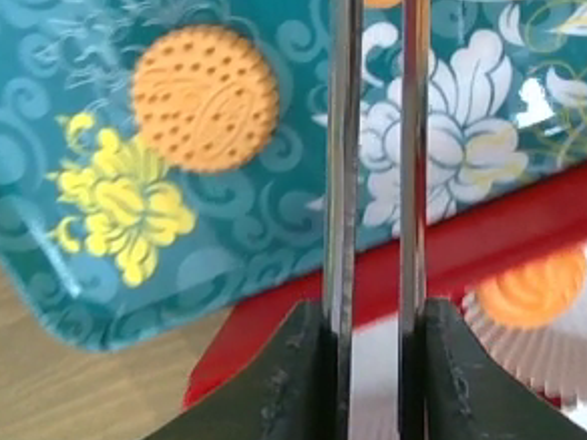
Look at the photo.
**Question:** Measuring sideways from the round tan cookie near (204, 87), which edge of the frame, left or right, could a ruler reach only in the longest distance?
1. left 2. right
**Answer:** 2

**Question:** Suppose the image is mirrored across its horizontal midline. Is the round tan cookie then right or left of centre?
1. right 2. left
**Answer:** 2

